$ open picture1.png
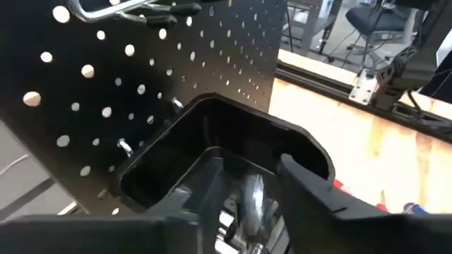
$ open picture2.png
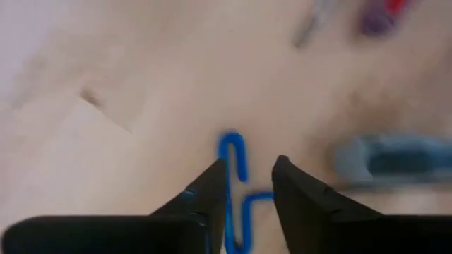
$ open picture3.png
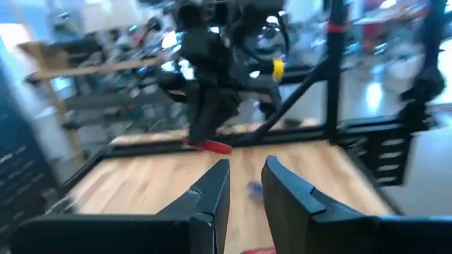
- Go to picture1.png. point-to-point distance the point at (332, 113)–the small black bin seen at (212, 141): 0.501 m.
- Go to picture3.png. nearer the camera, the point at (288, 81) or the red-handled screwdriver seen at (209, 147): The red-handled screwdriver seen at (209, 147).
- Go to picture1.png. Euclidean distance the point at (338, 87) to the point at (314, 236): 0.686 m.
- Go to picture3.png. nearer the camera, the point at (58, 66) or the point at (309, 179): The point at (309, 179).
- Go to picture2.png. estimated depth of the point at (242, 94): 0.144 m.
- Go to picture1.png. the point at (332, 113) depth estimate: 0.607 m.
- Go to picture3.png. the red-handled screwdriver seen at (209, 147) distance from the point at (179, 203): 0.249 m.
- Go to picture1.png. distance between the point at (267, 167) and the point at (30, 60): 0.160 m.
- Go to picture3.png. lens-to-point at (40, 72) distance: 2.140 m.
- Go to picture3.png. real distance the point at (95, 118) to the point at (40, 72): 0.644 m.
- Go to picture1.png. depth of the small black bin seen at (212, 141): 0.203 m.
